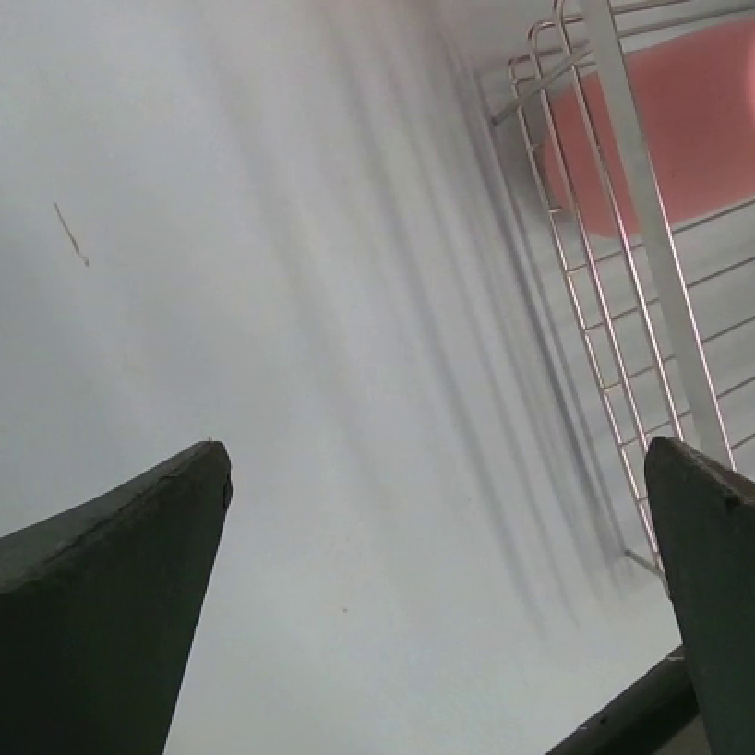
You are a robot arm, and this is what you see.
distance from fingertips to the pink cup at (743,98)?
176 millimeters.
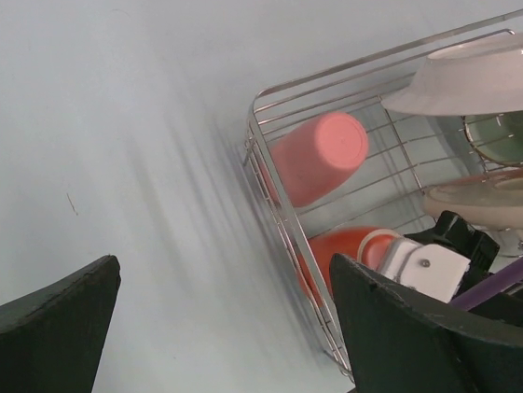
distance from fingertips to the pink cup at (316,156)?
190 millimeters.
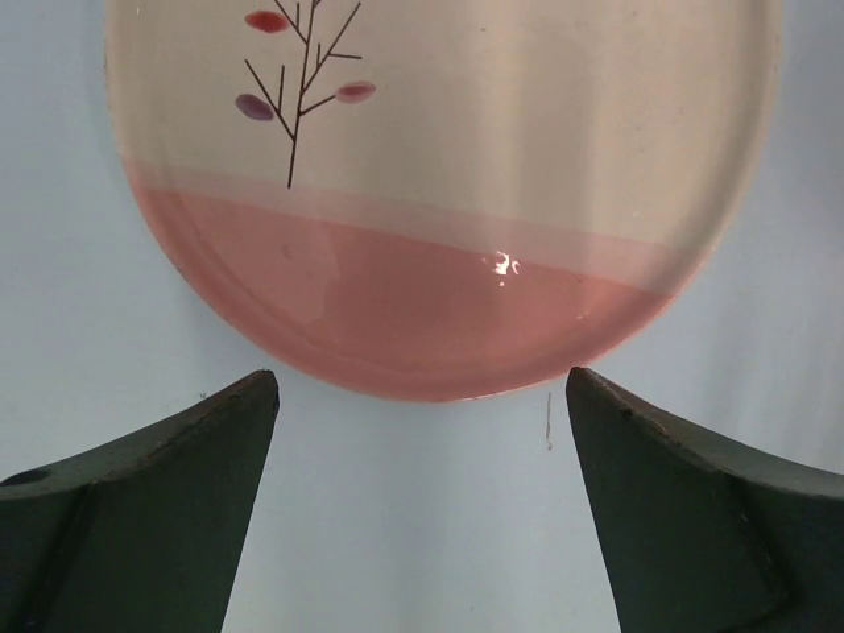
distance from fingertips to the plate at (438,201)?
65 millimeters.
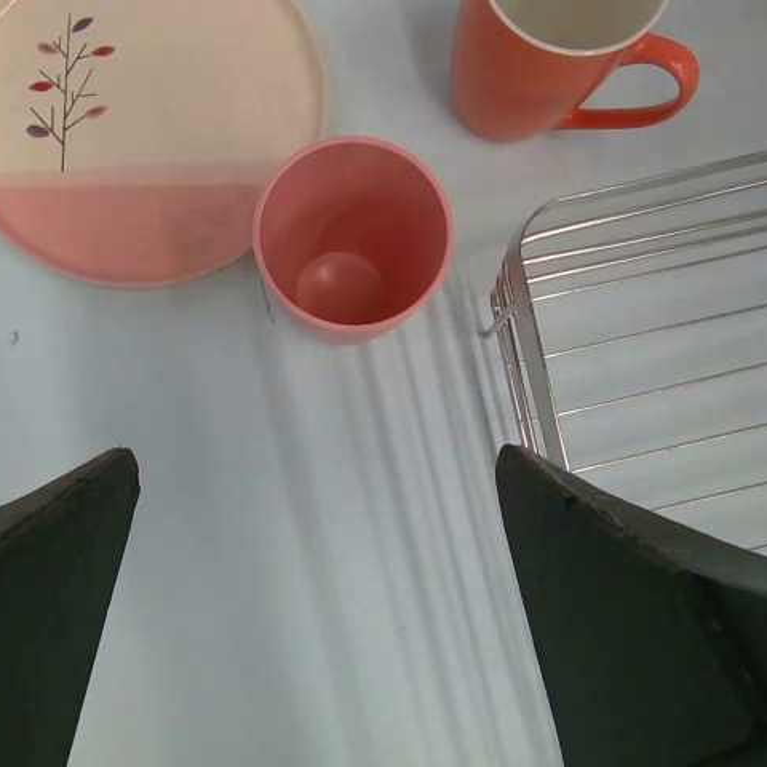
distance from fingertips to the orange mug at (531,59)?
216 millimeters.
